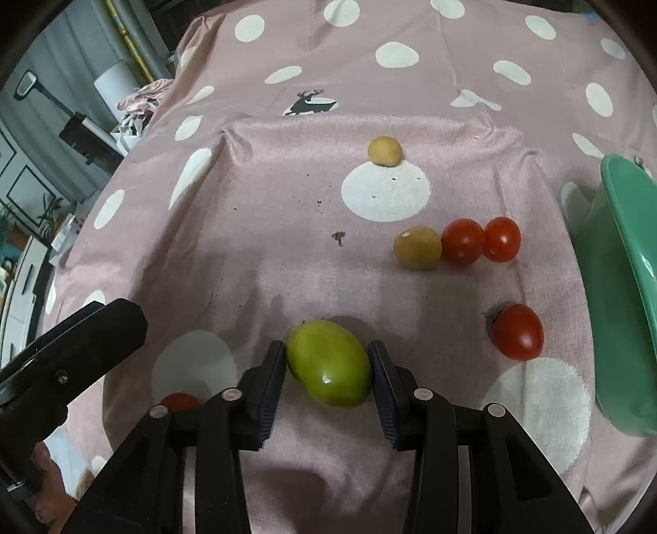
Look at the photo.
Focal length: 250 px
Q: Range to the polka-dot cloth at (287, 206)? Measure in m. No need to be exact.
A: 0.19 metres
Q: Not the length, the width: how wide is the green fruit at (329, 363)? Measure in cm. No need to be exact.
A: 3 centimetres
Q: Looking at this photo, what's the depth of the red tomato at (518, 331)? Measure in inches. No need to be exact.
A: 4 inches
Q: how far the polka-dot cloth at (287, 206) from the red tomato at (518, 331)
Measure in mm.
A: 176 millimetres
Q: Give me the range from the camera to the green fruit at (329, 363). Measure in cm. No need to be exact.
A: 10 centimetres
